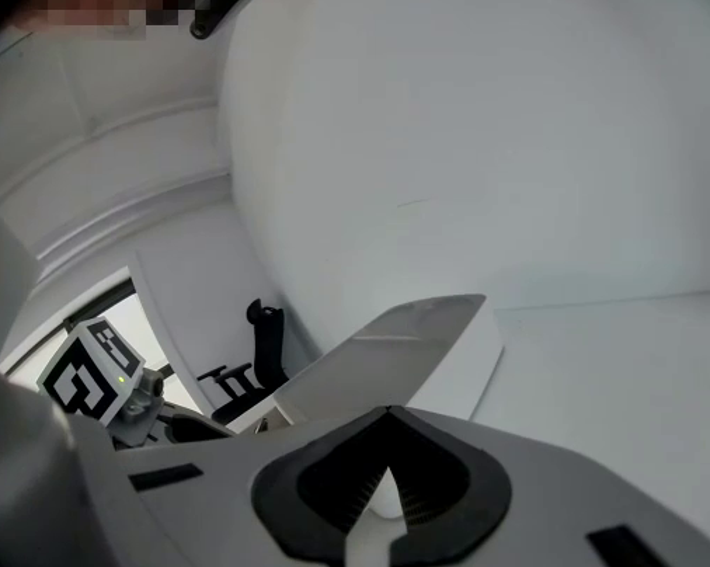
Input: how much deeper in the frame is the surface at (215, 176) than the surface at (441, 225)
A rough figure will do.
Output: The surface at (215, 176) is farther from the camera than the surface at (441, 225) by 1052 millimeters.
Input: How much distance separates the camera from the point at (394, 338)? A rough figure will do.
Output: The point at (394, 338) lies at roughly 238 millimeters from the camera.
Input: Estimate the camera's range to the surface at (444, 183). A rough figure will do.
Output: The camera is separated from the surface at (444, 183) by 342 millimeters.
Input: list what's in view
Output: Gripper jaws, a white open bin-like object, a black office chair, a marker cube on a device, a bright window or doorway, and white walls.
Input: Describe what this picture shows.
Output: A tilted wide-angle view over a gripper with dark jaws, looking across a mostly white room with a white bin-like object, a black office chair and a device carrying black-and-white markers.
